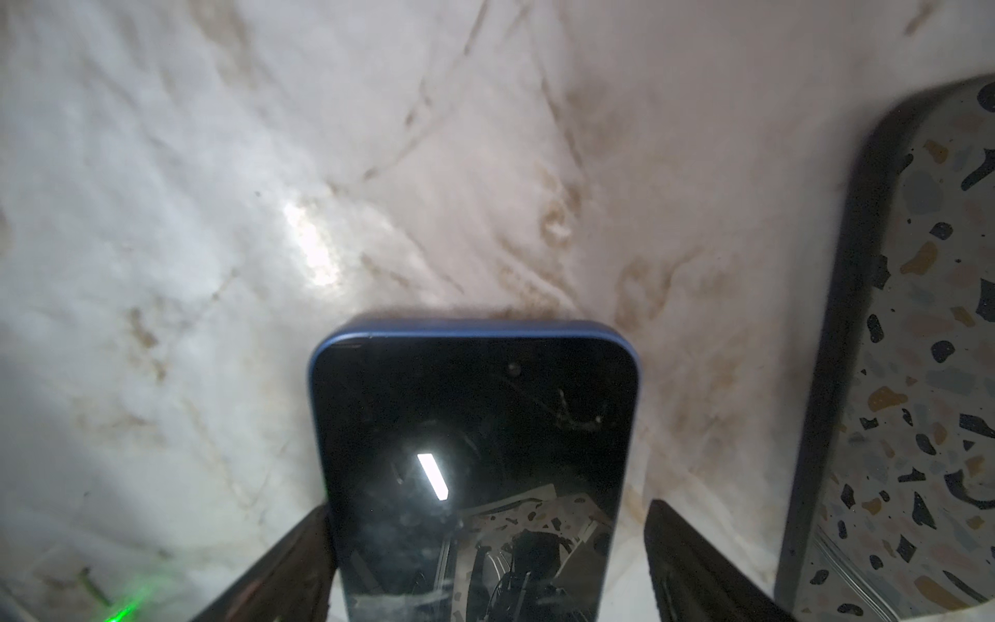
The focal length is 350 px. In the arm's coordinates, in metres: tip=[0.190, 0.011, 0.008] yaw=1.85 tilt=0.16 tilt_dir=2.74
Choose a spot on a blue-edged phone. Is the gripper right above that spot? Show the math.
Blue-edged phone: pixel (474, 420)
Going straight down, the gripper lands at: (491, 521)
Offset right in the picture ≈ -0.004 m
Offset up in the picture ≈ 0.036 m
Picture right, in the arm's axes = (cos(yaw), sin(yaw)) = (cos(1.85), sin(1.85)) = (-0.276, 0.961)
Picture up, in the arm's axes = (-sin(yaw), cos(yaw)) = (-0.961, -0.276)
Move = offset right × picture right + offset up × picture up = -0.004 × (-0.276, 0.961) + 0.036 × (-0.961, -0.276) = (-0.033, -0.014) m
Target = tip + move = (0.190, 0.011) + (-0.033, -0.014) = (0.157, -0.003) m
Distance to move = √((-0.033)² + (-0.014)²) = 0.036 m
Lined up (within 0.02 m)? 0.036 ≥ 0.02, so no
